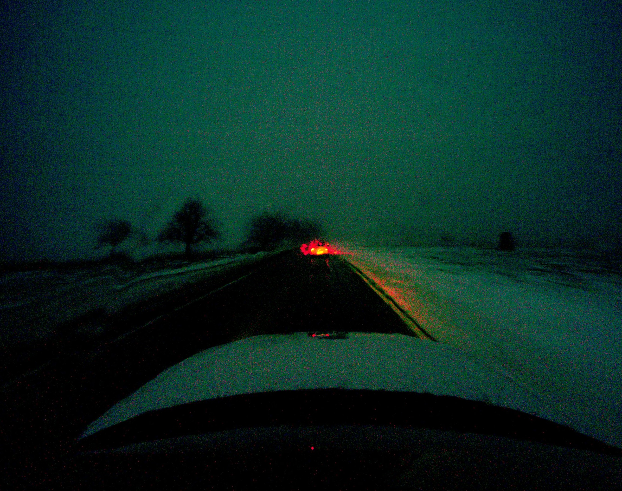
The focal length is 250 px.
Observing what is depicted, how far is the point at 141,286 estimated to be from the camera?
1012 centimetres

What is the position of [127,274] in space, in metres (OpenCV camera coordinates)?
(-10.40, 1.63, 15.15)

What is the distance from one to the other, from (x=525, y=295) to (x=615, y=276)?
23.9 ft

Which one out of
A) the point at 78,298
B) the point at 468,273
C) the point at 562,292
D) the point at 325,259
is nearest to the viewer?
the point at 562,292

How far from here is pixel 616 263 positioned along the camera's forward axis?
13.7 m

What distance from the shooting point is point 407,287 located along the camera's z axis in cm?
737

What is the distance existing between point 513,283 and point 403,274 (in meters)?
4.04

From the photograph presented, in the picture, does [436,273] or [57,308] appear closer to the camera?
[57,308]

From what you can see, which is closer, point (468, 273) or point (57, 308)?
point (57, 308)

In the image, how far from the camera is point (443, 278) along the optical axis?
33.7ft

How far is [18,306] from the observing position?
738 cm

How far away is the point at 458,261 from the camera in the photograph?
57.2 feet

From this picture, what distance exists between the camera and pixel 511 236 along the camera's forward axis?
1312 inches

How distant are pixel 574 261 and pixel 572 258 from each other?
2.05 metres

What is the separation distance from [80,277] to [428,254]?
26473mm

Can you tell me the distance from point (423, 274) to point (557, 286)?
176 inches

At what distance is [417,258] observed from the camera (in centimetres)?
2114

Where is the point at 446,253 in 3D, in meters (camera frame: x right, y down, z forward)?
(14.04, 0.83, 25.30)

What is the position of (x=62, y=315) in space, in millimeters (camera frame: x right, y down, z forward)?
(-5349, 1490, 5859)

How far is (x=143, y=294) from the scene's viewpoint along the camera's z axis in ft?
24.7

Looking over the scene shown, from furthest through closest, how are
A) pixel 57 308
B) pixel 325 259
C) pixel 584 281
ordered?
pixel 325 259 > pixel 584 281 > pixel 57 308

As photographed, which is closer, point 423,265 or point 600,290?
point 600,290

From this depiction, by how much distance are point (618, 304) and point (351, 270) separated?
27.1 feet
